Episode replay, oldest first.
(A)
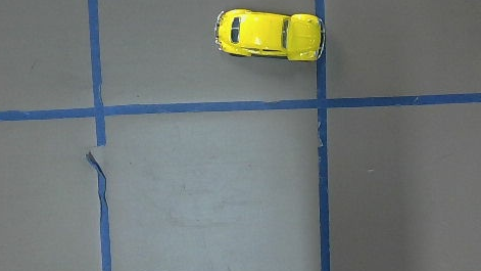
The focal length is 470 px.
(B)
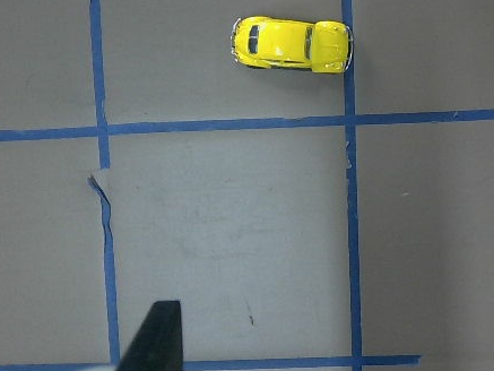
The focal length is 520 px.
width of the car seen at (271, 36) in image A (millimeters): 43
